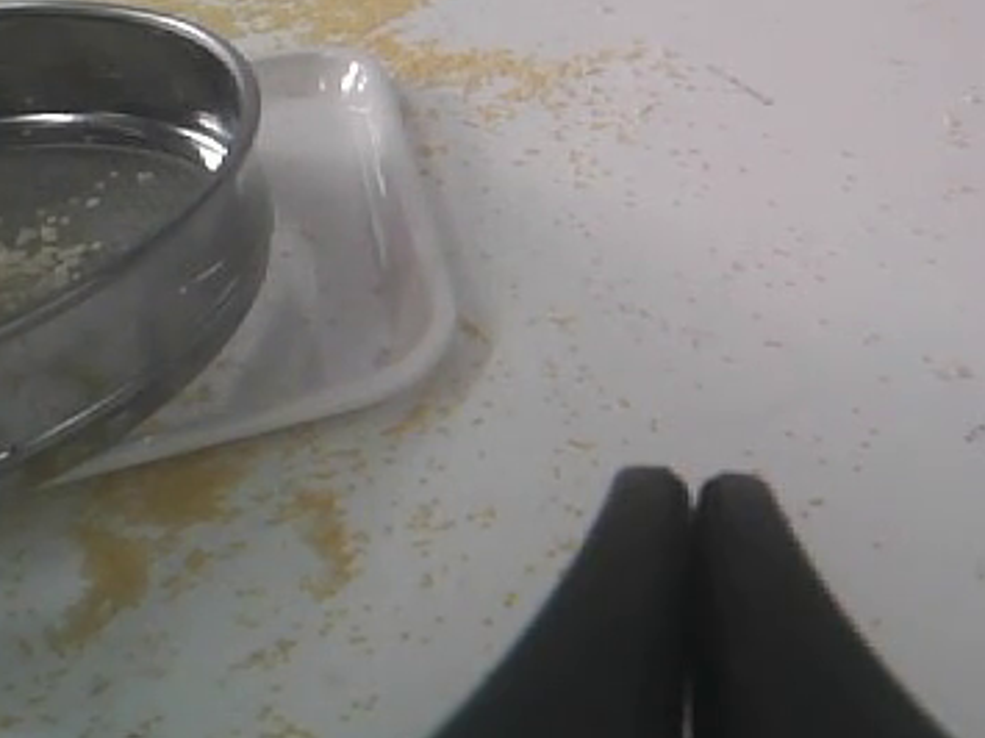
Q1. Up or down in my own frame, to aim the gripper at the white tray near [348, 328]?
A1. Down.

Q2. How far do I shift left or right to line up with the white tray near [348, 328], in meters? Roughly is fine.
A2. Left by 0.09 meters.

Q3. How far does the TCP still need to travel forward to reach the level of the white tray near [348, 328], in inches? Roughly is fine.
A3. 10 inches.

